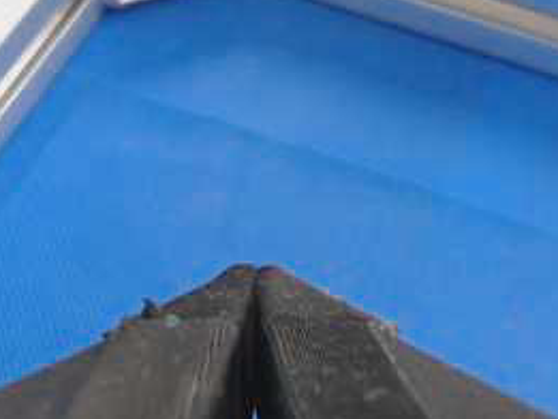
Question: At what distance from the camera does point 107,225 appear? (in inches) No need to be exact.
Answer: Roughly 11 inches from the viewpoint.

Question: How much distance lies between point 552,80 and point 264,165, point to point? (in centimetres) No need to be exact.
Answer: About 8 centimetres.

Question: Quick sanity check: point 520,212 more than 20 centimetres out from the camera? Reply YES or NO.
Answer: YES.

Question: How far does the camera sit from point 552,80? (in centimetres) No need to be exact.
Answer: That's 32 centimetres.

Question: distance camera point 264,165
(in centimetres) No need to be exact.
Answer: Close to 30 centimetres.

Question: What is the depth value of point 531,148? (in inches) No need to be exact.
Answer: 12 inches, roughly.

